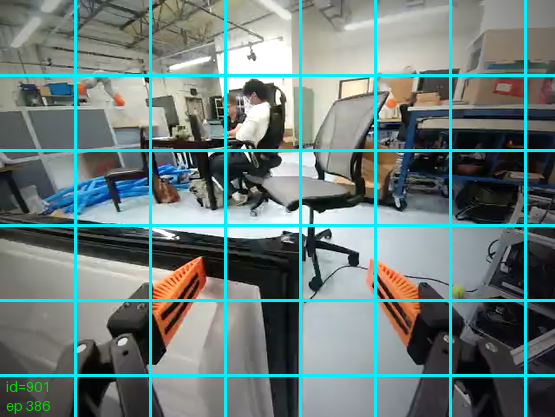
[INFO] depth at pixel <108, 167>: 3.06 metres
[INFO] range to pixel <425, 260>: 1.47 metres
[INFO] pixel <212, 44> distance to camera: 6.18 metres
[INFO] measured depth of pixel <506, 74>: 1.44 metres
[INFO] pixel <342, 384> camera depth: 0.77 metres
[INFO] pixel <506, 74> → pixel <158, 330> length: 2.42 metres
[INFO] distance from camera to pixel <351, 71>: 5.93 metres
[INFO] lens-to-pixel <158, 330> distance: 0.12 metres
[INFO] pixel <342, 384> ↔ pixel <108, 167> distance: 3.92 metres
